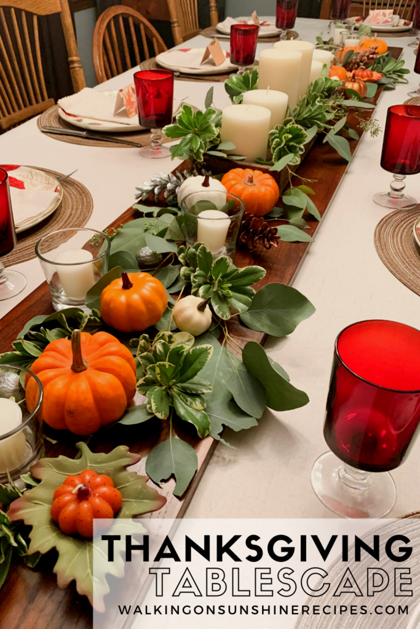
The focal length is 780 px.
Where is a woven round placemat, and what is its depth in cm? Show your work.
Position in the image: (62, 124)
Opposite edges: (37, 123), (171, 141)
Apparent size = √((171 - 37)² + (141 - 123)²) = 135 px
Physical size ≈ 31.4 cm
Depth = focal length · physical size / apparent size = 780 · 31.4 / 135 = 181.4 cm
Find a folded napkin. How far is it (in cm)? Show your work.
Position in the image: (96, 107)
Opposite edges: (60, 98), (138, 118)
Apparent size = √((138 - 60)² + (118 - 98)²) = 81 px
Physical size ≈ 18.8 cm
Depth = focal length · physical size / apparent size = 780 · 18.8 / 81 = 181.0 cm
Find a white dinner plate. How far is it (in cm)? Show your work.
Position in the image: (104, 124)
Opposite edges: (62, 119), (176, 115)
Apparent size = √((176 - 62)² + (119 - 115)²) = 114 px
Physical size ≈ 25.8 cm
Depth = focal length · physical size / apparent size = 780 · 25.8 / 114 = 176.5 cm
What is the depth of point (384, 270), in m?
1.38
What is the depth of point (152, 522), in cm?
100.9
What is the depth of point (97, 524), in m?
0.96
